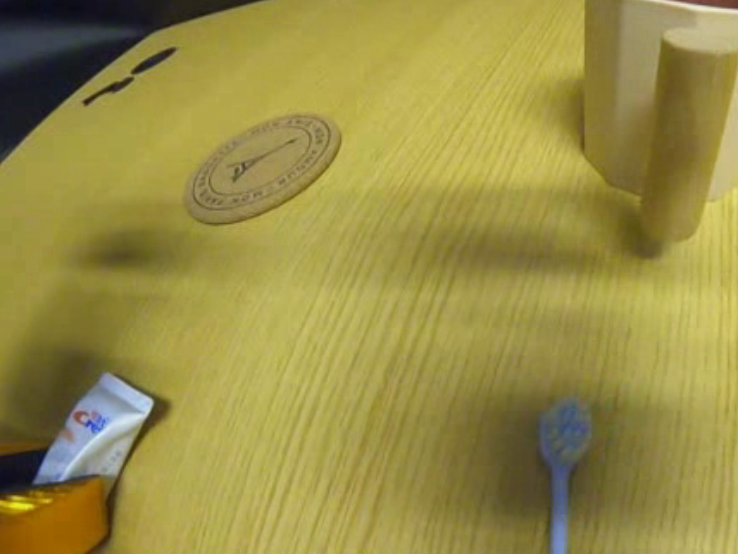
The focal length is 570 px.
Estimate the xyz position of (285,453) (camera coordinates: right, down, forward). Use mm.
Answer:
(-30, 63, 174)

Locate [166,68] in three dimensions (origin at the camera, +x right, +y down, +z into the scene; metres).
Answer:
(-0.222, -0.244, 0.505)

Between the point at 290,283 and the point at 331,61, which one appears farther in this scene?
the point at 331,61

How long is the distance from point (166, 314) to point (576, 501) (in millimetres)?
192

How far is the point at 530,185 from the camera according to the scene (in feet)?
0.728

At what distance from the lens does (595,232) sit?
0.194 meters

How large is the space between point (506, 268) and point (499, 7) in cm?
29.5

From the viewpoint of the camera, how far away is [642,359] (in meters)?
0.154

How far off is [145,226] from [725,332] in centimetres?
28.9

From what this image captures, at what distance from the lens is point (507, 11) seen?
36.5 centimetres

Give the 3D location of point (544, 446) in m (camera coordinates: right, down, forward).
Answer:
(0.048, 0.054, 0.143)

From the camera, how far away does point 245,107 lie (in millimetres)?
359

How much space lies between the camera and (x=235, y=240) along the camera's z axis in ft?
0.846

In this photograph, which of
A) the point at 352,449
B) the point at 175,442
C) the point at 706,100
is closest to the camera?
the point at 706,100

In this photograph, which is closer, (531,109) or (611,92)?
(611,92)

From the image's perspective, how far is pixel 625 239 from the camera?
0.188 meters

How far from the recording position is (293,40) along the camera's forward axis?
1.408 ft

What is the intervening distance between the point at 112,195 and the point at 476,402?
300 mm

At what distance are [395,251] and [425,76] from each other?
15.8 centimetres

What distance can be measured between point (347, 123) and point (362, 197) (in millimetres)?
77

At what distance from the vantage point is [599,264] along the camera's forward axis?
0.184 meters

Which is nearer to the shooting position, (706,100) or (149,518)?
(706,100)

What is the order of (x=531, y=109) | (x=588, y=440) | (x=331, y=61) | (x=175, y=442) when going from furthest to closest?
(x=331, y=61) → (x=531, y=109) → (x=175, y=442) → (x=588, y=440)
